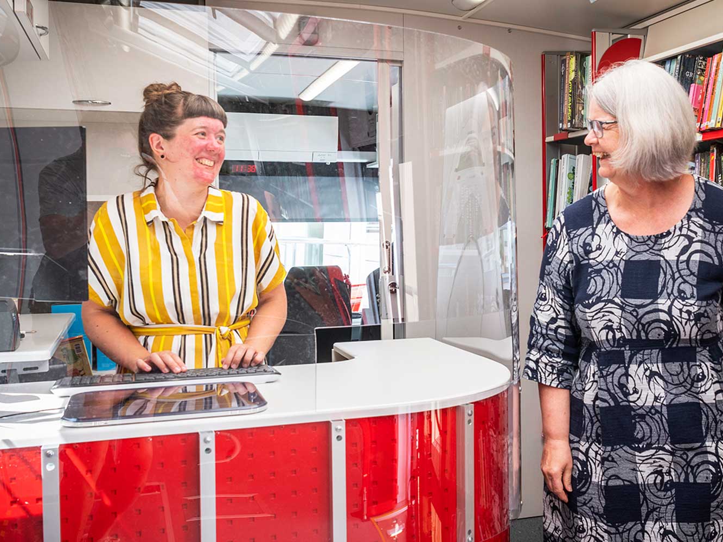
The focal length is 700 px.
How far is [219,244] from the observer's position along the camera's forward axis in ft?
3.84

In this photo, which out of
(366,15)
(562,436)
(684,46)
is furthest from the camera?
(366,15)

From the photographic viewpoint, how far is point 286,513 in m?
1.22

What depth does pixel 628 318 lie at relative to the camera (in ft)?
4.03

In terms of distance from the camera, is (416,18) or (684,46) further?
(416,18)

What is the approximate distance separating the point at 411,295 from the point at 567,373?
0.34m

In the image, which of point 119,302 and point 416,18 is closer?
point 119,302

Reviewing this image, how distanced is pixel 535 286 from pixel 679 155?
2110mm

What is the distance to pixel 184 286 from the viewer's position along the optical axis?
3.79ft

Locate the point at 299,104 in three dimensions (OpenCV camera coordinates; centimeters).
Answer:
(-10, -28, 120)

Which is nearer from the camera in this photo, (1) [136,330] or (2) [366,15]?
(1) [136,330]

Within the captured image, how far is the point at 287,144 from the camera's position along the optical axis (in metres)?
1.19

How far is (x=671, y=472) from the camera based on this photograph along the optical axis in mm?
1224

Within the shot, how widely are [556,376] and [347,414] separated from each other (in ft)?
1.32

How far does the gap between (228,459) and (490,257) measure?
2.21 ft

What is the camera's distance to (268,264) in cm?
120

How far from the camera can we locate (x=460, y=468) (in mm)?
1366

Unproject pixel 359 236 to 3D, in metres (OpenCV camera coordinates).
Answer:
(0.00, -0.06, 1.27)

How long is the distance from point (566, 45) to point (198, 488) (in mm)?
2836

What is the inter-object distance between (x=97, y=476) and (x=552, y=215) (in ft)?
7.85

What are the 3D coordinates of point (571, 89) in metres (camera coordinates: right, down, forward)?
(0.90, -0.78, 2.95)

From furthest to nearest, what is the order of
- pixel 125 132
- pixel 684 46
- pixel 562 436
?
pixel 684 46
pixel 562 436
pixel 125 132

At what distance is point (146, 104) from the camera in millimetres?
1124
